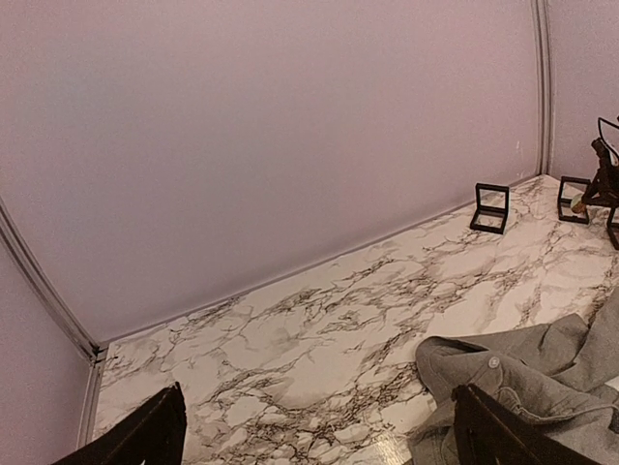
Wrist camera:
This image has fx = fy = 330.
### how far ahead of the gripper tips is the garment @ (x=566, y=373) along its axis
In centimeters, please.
~12.4 cm

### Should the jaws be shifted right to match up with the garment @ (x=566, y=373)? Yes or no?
yes

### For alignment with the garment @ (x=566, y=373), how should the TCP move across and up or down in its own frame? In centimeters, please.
right: 28.4 cm; down: 16.7 cm

